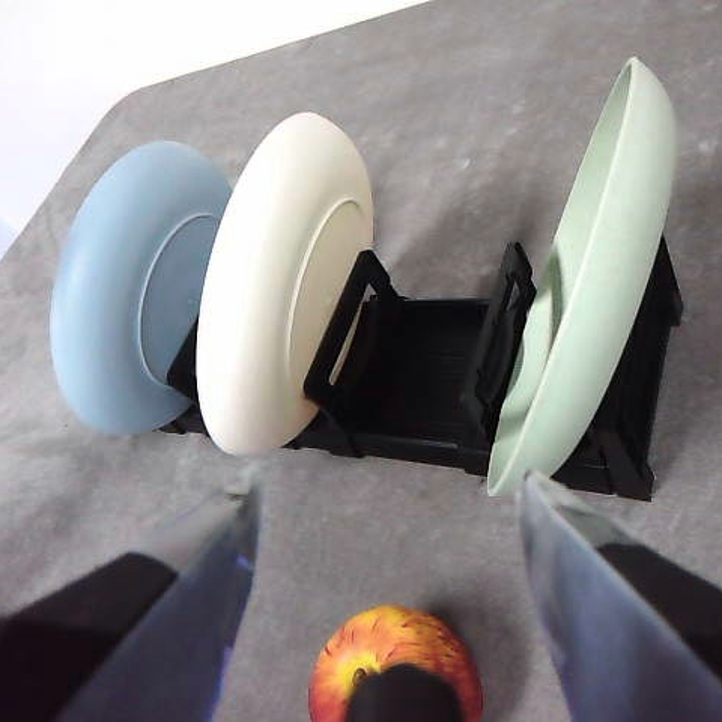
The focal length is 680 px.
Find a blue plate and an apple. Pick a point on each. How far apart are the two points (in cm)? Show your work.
Blue plate: pixel (128, 286), depth ≈ 39.3 cm
Apple: pixel (382, 638), depth ≈ 29.4 cm
Difference across the image ≈ 22.0 cm
Depth difference = 39.3 - 29.4 = 9.9 cm
Total distance = √(difference across the image² + depth difference²) = √(22.0² + 9.9²) = 24.1 cm
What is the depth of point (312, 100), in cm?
72.7
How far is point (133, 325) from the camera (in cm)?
40.3
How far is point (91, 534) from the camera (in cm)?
51.5
